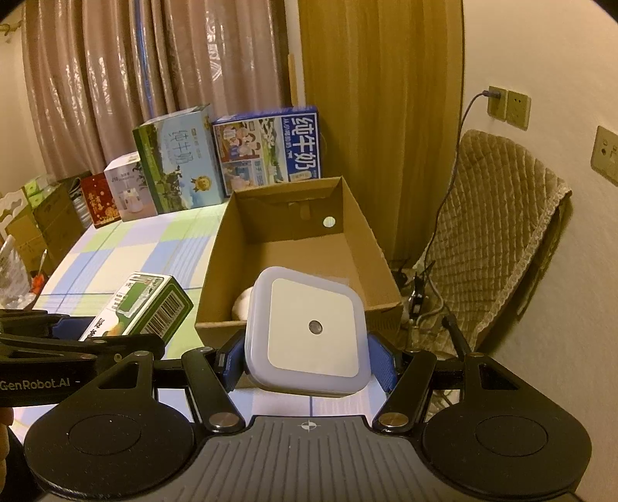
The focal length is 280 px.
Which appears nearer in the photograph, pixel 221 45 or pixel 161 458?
pixel 161 458

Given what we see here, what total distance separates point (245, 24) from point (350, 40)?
94.7 cm

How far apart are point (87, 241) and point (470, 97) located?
124.7 cm

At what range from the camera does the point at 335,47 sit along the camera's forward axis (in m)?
0.609

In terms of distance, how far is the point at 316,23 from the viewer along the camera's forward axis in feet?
1.846

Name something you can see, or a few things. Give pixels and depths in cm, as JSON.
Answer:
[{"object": "medicine box", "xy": [144, 309], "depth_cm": 15.7}, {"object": "square white night light", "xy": [306, 328], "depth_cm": 12.1}, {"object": "curtains", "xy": [154, 77], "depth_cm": 116.2}, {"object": "quilted chair", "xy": [498, 231], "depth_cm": 59.0}]

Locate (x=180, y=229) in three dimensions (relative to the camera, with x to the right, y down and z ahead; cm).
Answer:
(-32.2, -9.6, 68.3)

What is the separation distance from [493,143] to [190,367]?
2.584 ft

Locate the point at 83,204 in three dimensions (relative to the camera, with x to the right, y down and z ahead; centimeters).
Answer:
(-132.5, -37.4, 131.3)

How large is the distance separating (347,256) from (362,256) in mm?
98

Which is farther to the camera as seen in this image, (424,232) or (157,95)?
(157,95)

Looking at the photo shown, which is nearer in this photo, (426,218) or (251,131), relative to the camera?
(251,131)

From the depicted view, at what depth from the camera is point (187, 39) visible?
1097 mm

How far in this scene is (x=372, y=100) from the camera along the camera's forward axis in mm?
714

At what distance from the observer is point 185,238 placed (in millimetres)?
644

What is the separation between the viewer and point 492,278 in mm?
613

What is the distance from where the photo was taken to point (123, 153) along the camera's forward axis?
4.702 feet

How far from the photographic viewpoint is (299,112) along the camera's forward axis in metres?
0.641
